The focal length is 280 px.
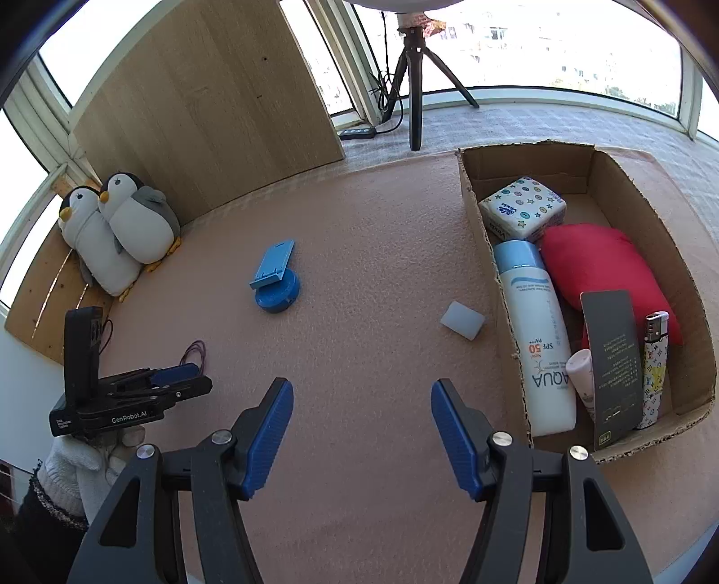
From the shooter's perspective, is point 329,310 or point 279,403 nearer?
point 279,403

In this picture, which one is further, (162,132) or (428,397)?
(162,132)

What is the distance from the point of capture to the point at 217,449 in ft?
0.214

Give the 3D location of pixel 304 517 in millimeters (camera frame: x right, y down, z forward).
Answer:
(-44, 161, 170)

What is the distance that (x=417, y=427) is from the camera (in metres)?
0.183

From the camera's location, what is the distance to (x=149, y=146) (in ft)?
1.121

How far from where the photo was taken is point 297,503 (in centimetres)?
17.8

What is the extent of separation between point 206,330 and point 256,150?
0.975ft

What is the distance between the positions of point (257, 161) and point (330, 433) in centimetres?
42.3

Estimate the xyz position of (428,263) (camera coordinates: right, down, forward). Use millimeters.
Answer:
(61, -44, 244)

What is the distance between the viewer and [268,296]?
273 millimetres

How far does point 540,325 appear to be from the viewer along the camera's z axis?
0.151m

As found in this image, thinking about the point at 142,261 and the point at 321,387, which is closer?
the point at 321,387

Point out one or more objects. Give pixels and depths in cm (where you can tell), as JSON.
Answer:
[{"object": "lighter", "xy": [652, 373]}, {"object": "patterned tissue pack", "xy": [524, 209], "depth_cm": 19.4}, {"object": "dark card", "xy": [613, 359]}, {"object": "cardboard box", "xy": [476, 210], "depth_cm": 17.4}, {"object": "red pouch", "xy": [597, 265], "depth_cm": 13.6}, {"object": "small translucent white block", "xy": [463, 320], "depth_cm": 19.9}]

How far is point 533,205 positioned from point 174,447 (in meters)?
0.444

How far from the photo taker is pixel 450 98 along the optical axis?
1.262 feet

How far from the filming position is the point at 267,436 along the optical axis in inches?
3.18

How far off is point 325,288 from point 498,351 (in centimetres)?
16.8
